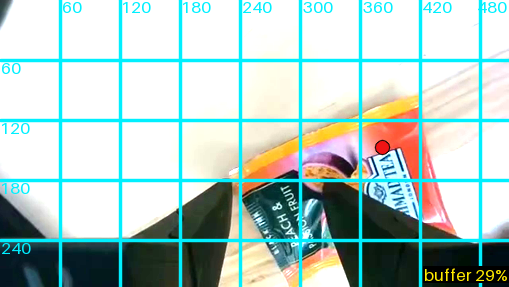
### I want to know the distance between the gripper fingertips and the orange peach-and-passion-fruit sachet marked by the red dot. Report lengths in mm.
44 mm

